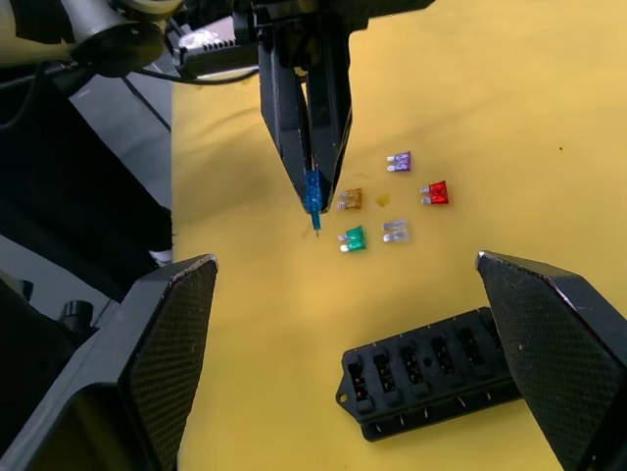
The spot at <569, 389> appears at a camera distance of 6.9 centimeters.
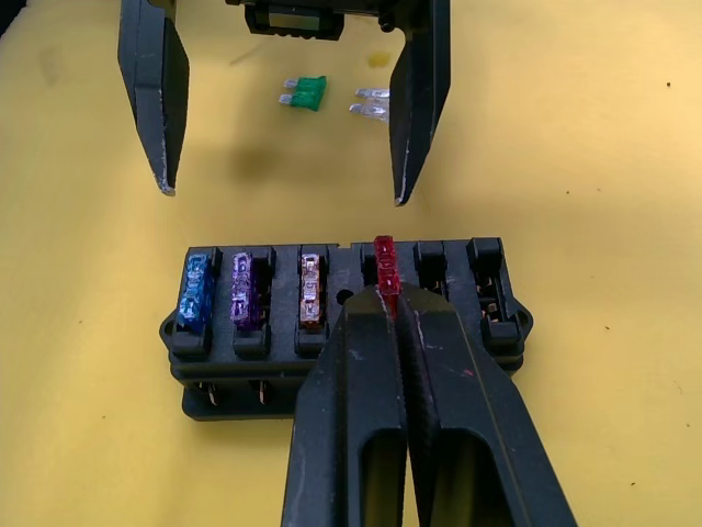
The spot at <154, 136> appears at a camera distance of 12.6 centimeters.
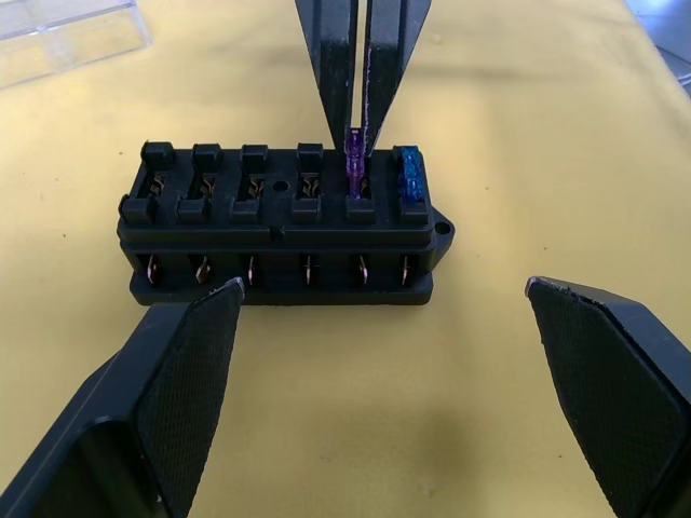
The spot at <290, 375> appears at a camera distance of 12.1 centimeters.
